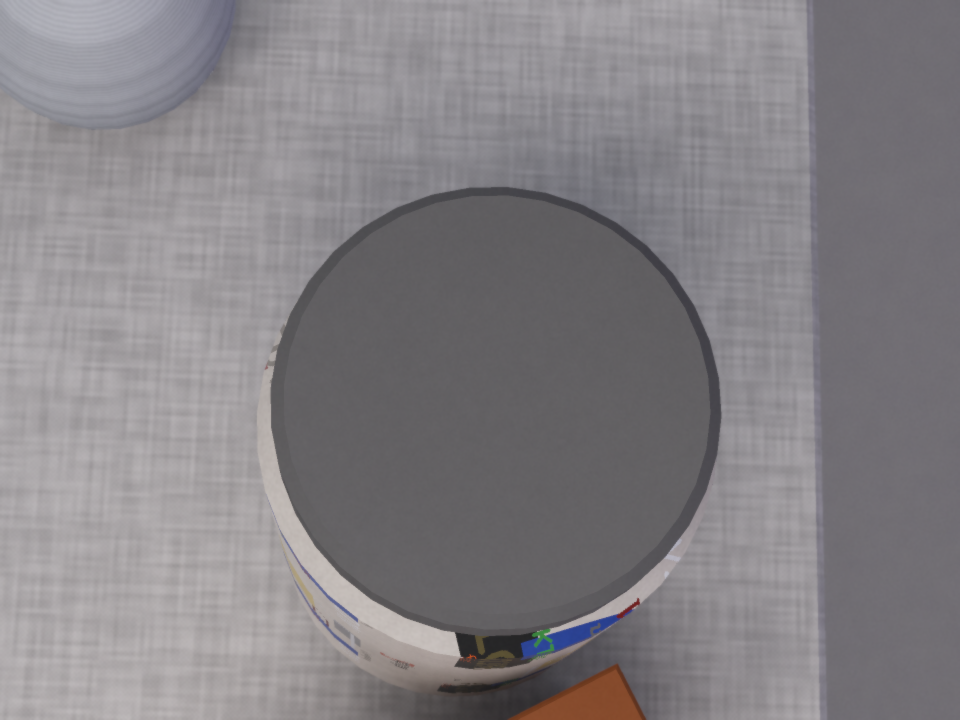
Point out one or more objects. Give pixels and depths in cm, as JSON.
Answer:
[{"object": "jar", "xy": [485, 436], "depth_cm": 27.7}]

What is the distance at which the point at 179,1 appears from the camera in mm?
378

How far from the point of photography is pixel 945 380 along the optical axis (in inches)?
54.54

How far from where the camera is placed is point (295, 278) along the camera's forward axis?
1.365 ft

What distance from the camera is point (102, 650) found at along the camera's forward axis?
39.6 cm

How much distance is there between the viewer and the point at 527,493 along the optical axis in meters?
0.28

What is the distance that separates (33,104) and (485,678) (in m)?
0.15

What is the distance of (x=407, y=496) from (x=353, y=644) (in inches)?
3.11

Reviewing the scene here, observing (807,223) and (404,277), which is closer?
(404,277)

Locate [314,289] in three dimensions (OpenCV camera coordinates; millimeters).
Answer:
(-24, -10, 281)

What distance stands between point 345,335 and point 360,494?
24 mm

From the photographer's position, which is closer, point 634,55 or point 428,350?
point 428,350

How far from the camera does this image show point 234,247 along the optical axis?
1.367 feet

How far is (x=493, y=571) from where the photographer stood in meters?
0.27

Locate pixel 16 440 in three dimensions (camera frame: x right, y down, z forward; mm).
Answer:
(-98, 17, 404)

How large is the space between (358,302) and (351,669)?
0.454 ft

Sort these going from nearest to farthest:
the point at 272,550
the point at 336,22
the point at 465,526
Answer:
the point at 465,526 < the point at 272,550 < the point at 336,22

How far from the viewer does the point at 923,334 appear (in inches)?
54.81
